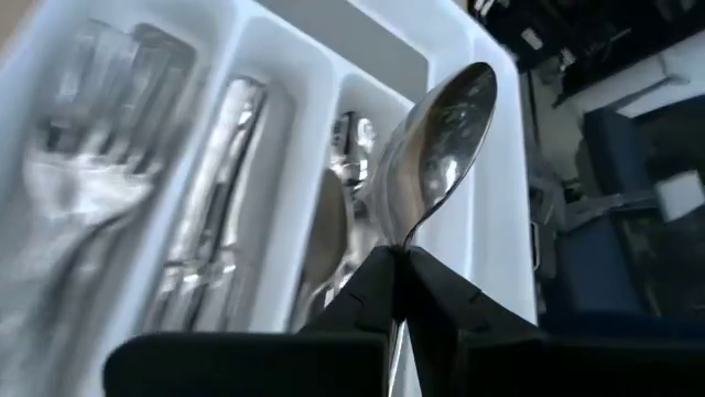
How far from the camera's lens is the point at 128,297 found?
0.131 meters

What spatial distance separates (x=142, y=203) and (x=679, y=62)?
1989mm

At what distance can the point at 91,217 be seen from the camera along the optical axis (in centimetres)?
13.7

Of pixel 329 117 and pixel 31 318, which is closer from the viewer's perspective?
pixel 31 318

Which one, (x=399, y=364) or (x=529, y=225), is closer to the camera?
(x=399, y=364)

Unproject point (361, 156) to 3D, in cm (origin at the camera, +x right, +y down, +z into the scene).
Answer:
(0.4, -2.8, 21.6)

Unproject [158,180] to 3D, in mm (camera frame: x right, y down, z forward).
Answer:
(-83, -9, 148)

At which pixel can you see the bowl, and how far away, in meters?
(446, 110), 0.111 meters

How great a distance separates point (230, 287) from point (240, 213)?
0.039 metres

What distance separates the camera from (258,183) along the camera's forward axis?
201mm

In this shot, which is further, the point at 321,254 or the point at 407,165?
the point at 321,254

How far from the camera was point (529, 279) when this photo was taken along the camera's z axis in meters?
0.257

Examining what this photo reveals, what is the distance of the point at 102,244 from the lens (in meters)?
0.137

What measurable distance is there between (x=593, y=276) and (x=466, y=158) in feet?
3.904

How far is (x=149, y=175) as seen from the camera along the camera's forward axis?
5.77 inches

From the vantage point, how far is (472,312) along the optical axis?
6.5cm

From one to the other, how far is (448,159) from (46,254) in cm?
14.7

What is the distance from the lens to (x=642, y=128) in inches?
66.22

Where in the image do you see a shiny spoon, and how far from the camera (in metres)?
(441, 132), 0.109 metres
